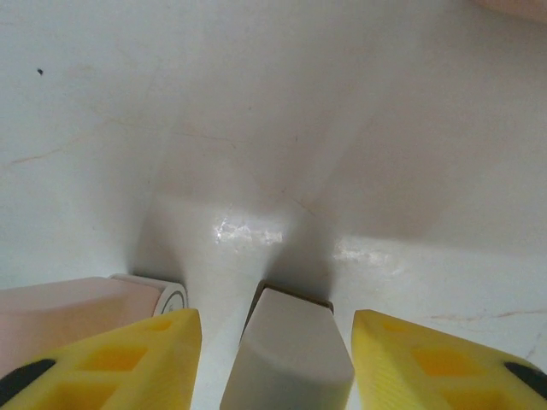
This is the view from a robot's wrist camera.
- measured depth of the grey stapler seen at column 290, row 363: 7 cm
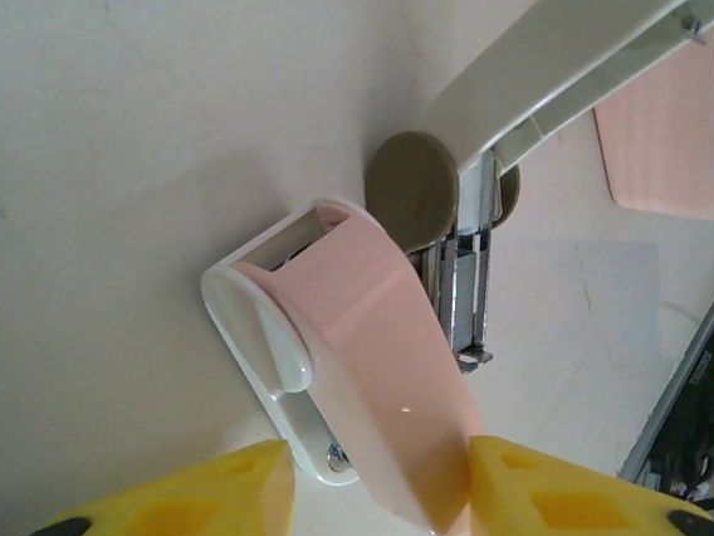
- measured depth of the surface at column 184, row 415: 9 cm
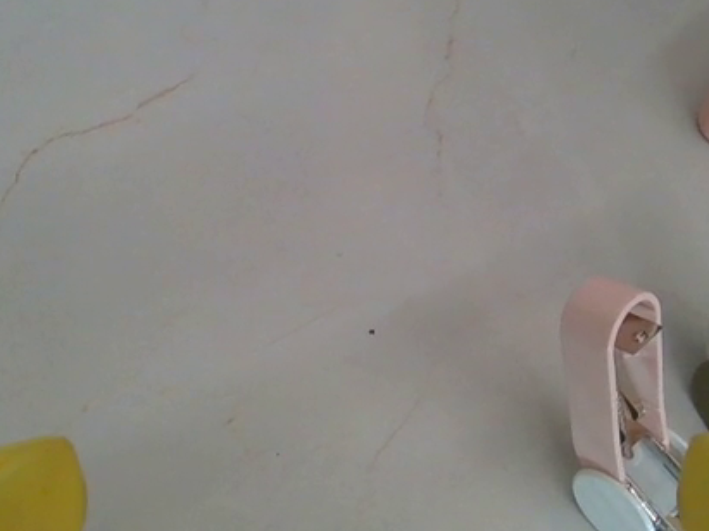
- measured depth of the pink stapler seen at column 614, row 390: 17 cm
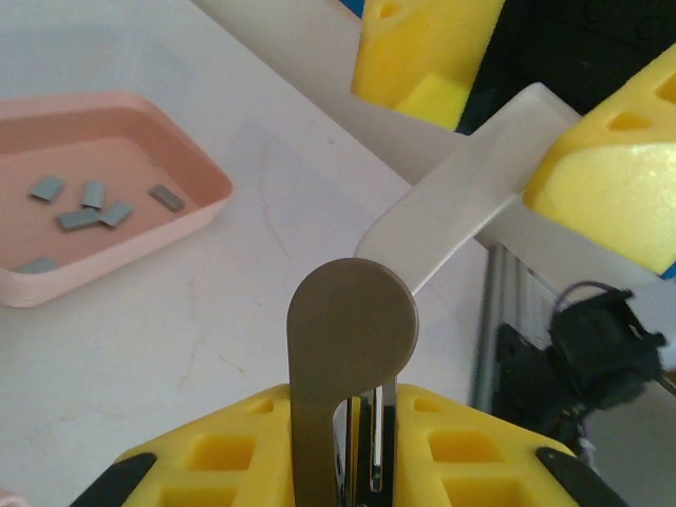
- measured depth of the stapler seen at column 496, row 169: 9 cm
